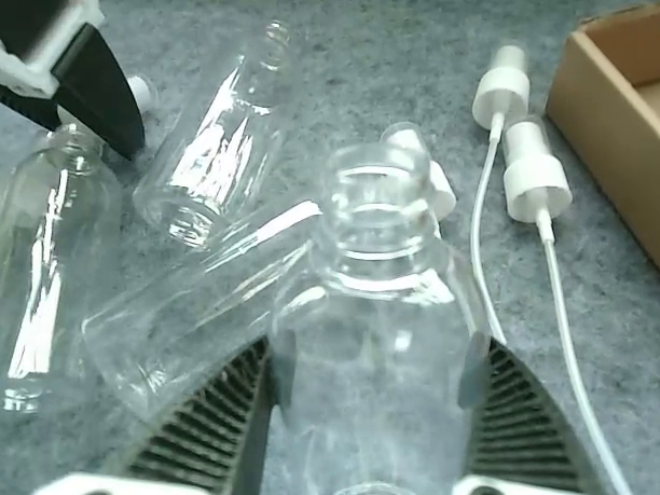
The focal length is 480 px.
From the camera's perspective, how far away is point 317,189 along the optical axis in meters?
0.213

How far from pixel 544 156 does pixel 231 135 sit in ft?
0.456

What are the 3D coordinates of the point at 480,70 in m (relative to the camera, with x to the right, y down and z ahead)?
(0.075, -0.088, 0.242)

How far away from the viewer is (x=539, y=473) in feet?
0.252

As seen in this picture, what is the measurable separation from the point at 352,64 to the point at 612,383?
187 millimetres

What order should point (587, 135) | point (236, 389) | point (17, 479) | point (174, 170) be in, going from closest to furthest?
point (236, 389), point (17, 479), point (587, 135), point (174, 170)

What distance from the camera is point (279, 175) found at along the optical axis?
0.218 meters

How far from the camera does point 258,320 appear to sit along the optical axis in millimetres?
183

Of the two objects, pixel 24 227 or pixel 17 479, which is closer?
pixel 17 479

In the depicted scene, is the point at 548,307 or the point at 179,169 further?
the point at 179,169

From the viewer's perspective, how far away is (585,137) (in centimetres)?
19.8

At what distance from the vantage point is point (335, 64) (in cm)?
25.3

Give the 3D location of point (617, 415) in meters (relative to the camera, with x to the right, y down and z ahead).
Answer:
(0.093, 0.055, 0.156)

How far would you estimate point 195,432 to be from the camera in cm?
8.9

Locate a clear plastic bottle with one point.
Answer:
[375,215]

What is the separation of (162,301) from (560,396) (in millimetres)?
148

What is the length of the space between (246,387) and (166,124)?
6.85 inches

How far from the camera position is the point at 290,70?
254 mm
